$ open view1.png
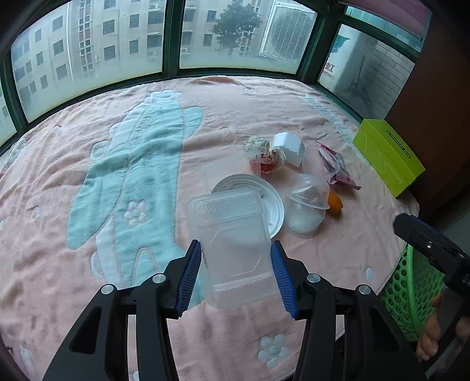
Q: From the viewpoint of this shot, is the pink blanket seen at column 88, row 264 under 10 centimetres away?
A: No
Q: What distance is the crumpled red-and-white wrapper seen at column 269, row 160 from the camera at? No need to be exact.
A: About 25 centimetres
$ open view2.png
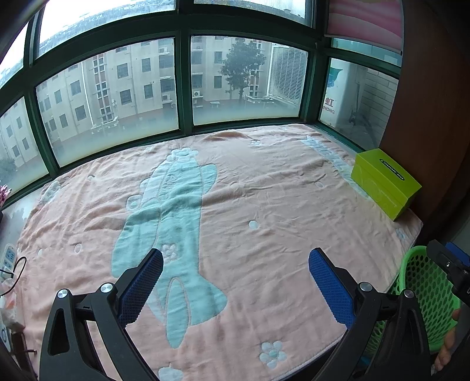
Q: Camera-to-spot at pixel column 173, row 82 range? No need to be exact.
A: About 52 centimetres
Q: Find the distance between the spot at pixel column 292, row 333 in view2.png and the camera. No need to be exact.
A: About 20 centimetres
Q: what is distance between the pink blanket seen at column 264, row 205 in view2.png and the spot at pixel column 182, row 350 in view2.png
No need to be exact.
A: About 32 centimetres
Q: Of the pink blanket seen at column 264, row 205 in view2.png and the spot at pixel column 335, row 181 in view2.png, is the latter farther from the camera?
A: Yes
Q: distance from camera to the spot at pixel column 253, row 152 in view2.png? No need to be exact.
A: About 56 centimetres
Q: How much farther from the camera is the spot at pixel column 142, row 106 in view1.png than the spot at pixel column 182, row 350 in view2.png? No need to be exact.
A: 18 centimetres
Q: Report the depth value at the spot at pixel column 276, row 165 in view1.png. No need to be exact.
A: About 27 centimetres
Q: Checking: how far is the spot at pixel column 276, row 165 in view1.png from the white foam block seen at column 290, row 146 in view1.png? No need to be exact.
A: About 5 centimetres
